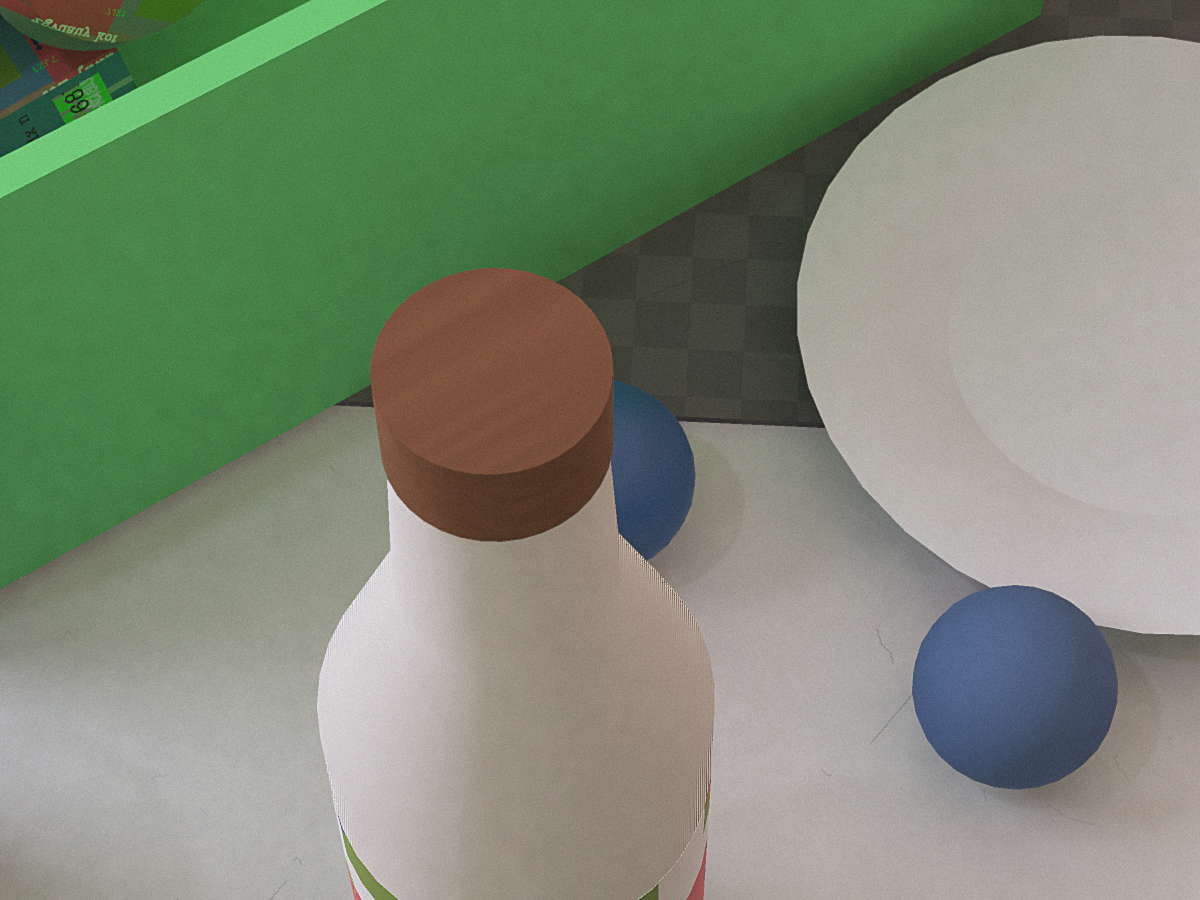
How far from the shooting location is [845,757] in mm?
585

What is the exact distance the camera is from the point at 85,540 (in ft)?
1.995

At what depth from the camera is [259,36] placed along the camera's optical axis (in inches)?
20.62

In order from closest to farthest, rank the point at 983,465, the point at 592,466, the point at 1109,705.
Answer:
1. the point at 592,466
2. the point at 1109,705
3. the point at 983,465

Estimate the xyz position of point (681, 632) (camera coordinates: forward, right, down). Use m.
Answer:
(0.430, 0.012, 0.027)

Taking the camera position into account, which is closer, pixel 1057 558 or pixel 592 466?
pixel 592 466

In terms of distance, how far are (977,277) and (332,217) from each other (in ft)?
0.491

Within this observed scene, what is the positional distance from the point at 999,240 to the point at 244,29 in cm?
18.0

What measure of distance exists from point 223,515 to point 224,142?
0.356 feet

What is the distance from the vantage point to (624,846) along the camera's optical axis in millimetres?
426

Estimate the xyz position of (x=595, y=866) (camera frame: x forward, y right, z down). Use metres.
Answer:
(0.426, -0.001, 0.061)

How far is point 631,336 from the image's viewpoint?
0.633m

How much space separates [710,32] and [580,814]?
22.9cm

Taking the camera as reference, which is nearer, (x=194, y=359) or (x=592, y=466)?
(x=592, y=466)

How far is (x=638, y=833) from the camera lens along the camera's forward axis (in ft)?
1.401

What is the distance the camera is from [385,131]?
559 millimetres

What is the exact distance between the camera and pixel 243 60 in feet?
1.710
